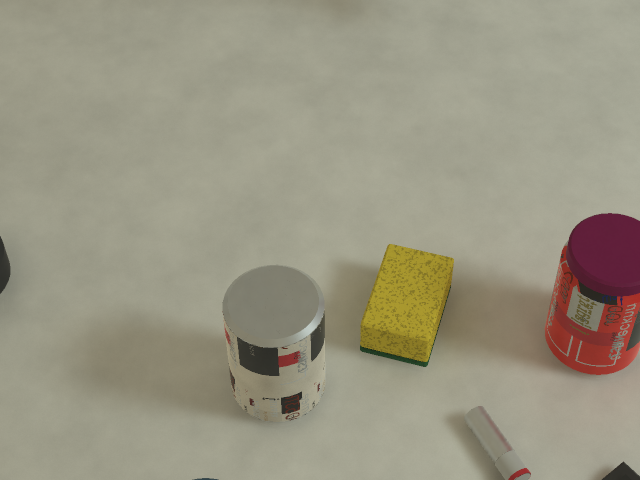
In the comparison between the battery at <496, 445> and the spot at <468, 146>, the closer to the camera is the battery at <496, 445>.
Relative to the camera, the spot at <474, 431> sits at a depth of 94.3 cm.
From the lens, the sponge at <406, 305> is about 98.5 cm away.
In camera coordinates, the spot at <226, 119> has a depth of 117.2 cm.
